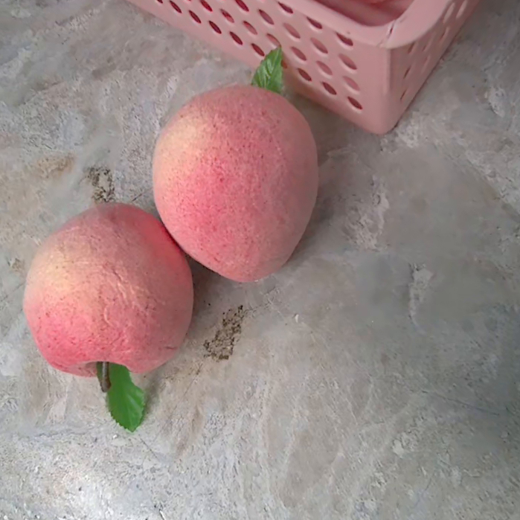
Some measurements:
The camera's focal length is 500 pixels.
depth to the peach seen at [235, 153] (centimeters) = 20
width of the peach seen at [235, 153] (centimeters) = 7
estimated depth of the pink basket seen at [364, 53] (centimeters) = 19
